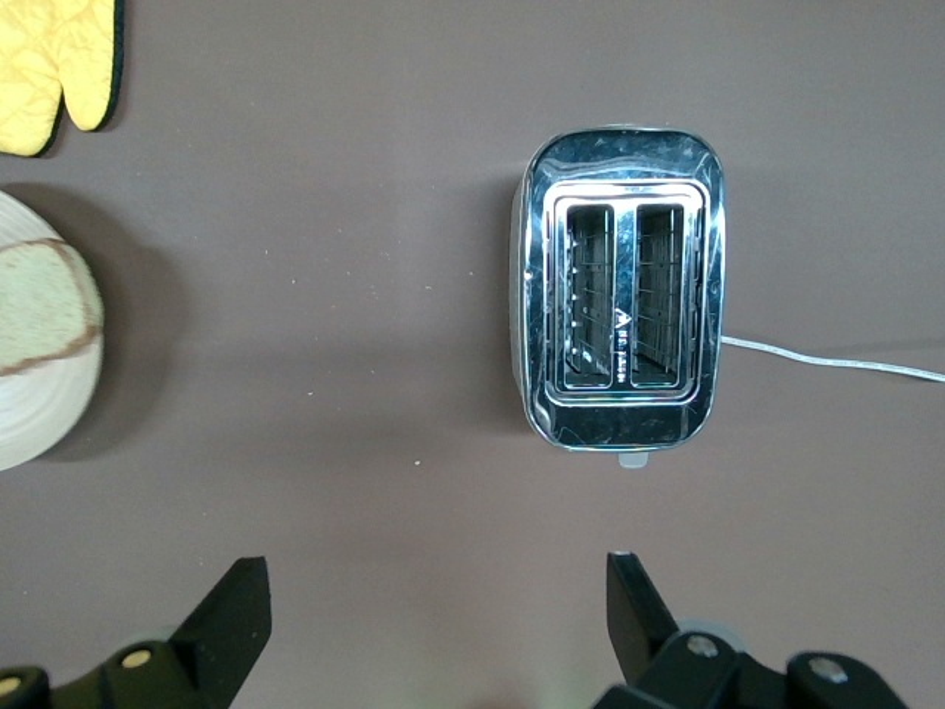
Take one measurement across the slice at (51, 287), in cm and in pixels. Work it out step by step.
Physical span ≈ 11.6 cm
Edge pixels: (51, 240), (51, 358)
Span in pixels = 358 − 240 = 118 px
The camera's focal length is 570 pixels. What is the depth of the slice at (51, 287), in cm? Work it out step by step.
Depth = focal length × physical span ÷ span in pixels = 570 × 11.6 ÷ 118 = 56.0 cm
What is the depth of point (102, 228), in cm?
60.4
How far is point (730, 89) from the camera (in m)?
0.58
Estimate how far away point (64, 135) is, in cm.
59.1
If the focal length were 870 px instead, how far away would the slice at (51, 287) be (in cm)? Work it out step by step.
Depth = focal length × physical span ÷ span in pixels = 870 × 11.6 ÷ 118 = 85.5 cm
